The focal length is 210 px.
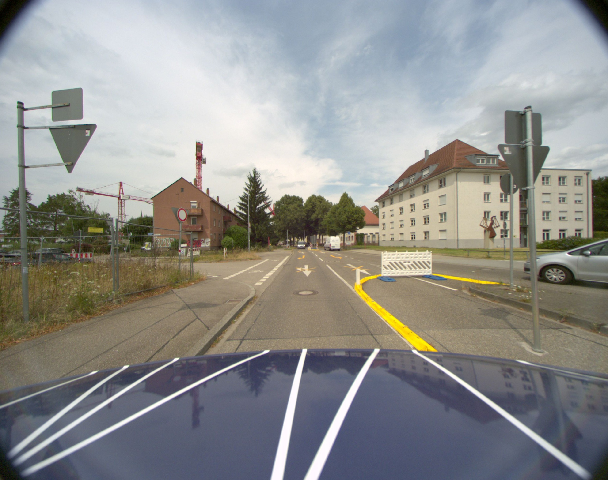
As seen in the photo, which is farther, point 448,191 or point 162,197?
point 162,197

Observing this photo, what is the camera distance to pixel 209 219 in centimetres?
3769

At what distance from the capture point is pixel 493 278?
9167mm

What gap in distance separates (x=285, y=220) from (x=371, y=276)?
51849 mm

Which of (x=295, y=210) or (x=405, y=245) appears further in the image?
(x=295, y=210)

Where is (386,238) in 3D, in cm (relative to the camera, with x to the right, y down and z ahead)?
(1935, -106, 5061)

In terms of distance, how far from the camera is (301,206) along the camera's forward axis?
73.8 meters

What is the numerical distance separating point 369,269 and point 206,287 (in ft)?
28.8

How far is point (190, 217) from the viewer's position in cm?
3724

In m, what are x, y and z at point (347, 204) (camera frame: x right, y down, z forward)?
(8.18, -7.41, 41.20)

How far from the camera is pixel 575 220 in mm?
33459

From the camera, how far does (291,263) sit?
1726 cm

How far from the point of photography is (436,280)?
8164 millimetres

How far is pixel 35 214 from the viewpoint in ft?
197

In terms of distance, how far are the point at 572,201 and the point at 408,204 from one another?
23084mm

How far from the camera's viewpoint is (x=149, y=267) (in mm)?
6347

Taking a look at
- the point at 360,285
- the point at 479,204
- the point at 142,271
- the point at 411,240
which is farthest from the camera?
the point at 411,240

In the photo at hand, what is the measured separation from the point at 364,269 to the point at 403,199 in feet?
121

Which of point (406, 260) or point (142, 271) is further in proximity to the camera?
point (406, 260)

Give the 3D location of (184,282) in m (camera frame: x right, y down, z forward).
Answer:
(-4.59, 1.53, 8.09)

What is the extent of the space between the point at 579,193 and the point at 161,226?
222ft

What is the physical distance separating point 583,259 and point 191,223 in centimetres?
4209

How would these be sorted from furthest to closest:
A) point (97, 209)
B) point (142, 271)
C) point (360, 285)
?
point (97, 209), point (360, 285), point (142, 271)
